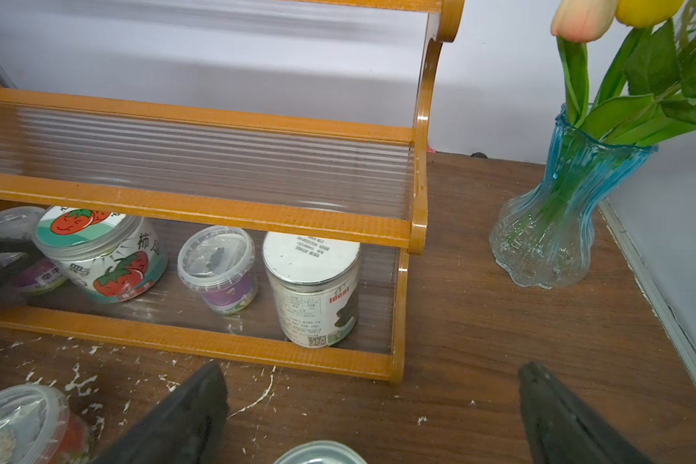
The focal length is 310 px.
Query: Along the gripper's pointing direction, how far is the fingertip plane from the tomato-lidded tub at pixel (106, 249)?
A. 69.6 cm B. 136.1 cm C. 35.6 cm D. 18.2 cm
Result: D
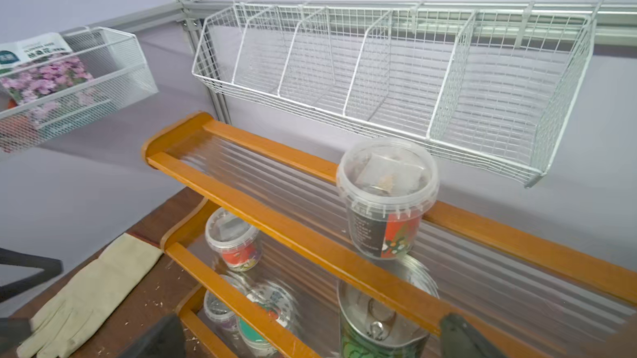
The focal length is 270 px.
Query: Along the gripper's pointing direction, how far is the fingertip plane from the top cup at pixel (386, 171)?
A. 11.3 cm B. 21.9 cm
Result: A
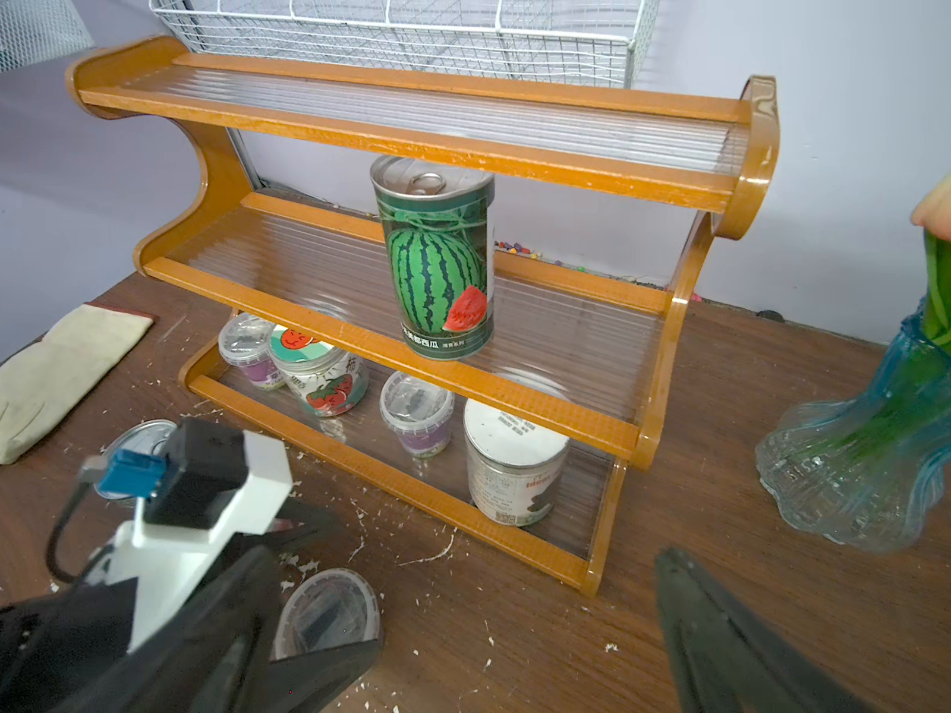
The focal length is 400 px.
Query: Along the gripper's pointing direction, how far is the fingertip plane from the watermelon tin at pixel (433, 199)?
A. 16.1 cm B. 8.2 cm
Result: A
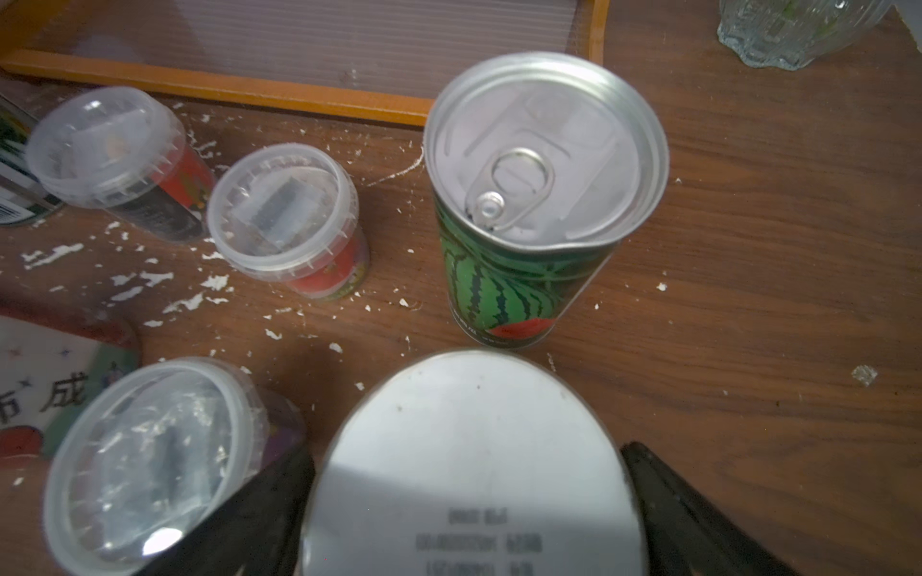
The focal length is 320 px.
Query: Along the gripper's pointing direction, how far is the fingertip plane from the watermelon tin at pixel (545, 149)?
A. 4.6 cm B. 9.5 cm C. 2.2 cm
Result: A
